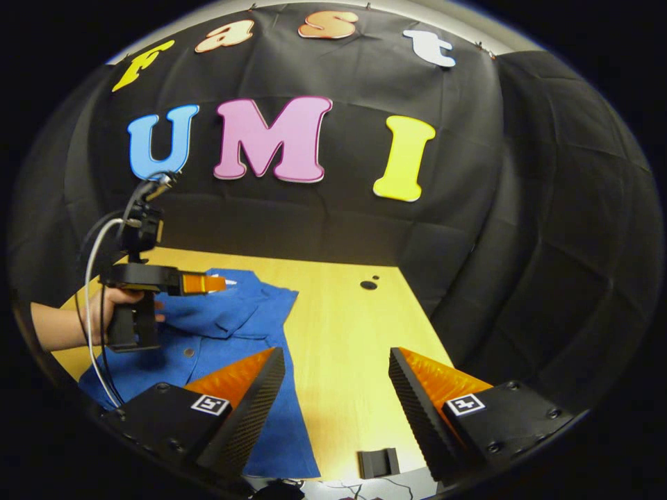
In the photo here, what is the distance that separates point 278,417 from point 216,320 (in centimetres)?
27.6

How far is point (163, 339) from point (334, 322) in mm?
405

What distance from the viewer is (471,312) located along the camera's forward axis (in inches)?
29.08

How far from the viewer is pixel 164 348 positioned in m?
0.307

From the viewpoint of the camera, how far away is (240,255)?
0.782m

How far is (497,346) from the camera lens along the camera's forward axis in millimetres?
569

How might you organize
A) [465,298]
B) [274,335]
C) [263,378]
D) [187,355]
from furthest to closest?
[465,298]
[274,335]
[187,355]
[263,378]

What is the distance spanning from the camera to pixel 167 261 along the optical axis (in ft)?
2.170

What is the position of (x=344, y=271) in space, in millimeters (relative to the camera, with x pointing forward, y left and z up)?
(757, -40, -86)

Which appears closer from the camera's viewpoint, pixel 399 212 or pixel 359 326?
pixel 359 326

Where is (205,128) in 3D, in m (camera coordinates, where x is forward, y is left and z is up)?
(0.512, 0.406, 0.442)

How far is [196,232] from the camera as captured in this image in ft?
2.351

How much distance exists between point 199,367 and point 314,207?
0.585 meters

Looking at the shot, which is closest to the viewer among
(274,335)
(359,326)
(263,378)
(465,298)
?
(263,378)

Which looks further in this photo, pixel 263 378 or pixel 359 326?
pixel 359 326

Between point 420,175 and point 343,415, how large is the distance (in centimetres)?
72.5

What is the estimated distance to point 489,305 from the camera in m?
0.665

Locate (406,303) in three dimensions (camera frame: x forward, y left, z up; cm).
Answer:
(60.1, -21.2, -17.7)

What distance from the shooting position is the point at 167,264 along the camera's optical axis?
0.644 m

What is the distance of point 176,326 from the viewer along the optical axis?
1.202ft

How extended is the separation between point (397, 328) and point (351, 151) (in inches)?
22.11

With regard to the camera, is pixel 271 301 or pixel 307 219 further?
pixel 307 219

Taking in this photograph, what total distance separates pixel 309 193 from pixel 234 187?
0.246 meters
